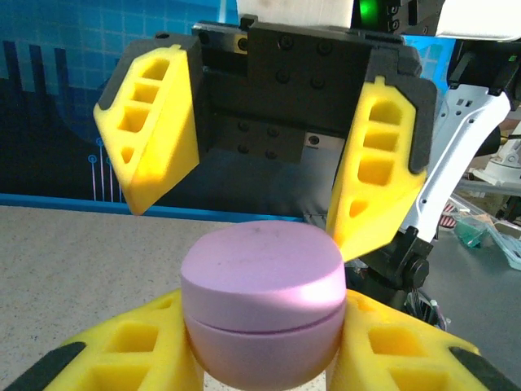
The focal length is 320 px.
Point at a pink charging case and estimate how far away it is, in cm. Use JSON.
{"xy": [263, 283], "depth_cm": 6.5}
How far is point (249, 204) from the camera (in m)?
0.733
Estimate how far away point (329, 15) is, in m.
0.143
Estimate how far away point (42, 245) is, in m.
0.518
